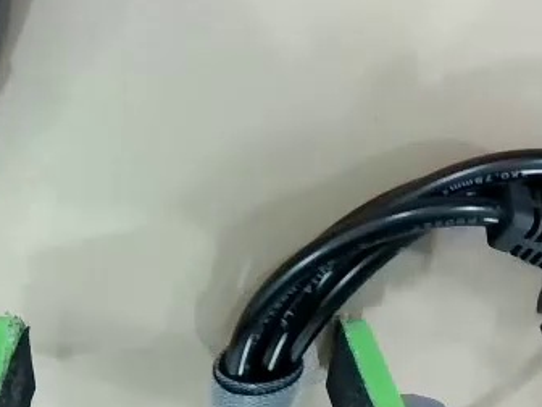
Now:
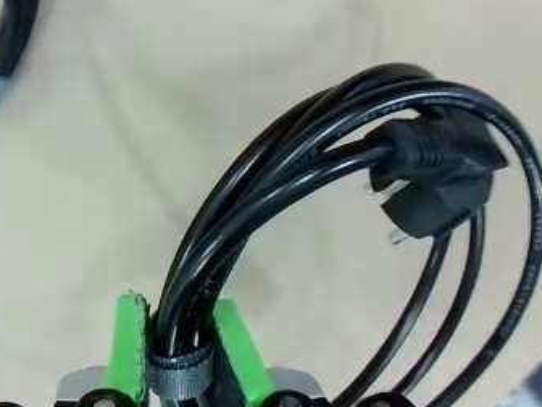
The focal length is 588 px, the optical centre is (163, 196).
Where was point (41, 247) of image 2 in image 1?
[71, 376]
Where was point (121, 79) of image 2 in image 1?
[185, 77]
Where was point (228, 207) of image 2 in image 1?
moved
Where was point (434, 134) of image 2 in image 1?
moved
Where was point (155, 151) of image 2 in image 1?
[262, 211]
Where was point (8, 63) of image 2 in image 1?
out of view
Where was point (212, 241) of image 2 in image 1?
moved
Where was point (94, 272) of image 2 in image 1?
out of view
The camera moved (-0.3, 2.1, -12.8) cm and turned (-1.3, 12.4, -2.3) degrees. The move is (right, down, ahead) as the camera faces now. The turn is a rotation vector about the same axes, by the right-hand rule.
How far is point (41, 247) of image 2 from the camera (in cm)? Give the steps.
Match in image 1: (71, 376)
Lens distortion: too large to triangulate
Estimated depth ≈ 28.2 cm
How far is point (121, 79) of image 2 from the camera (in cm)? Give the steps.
Match in image 1: (185, 77)
Lens distortion: small
With the camera's turn undone = (185, 77) rotated by (1.3, -12.4, 2.3) degrees = (62, 60)
Parallax in x = 62 - 121 = -59 px
Pixels from centre = 62 - 163 = -101 px
Depth = (focal length * move right - pixels from centre * move ahead) / parallax = (588 * (-0.3) - (-101) * (-12.8)) / (-59) = (-176.4 - 1292.8) / (-59) = -1469.2 / (-59) = 24.9 cm
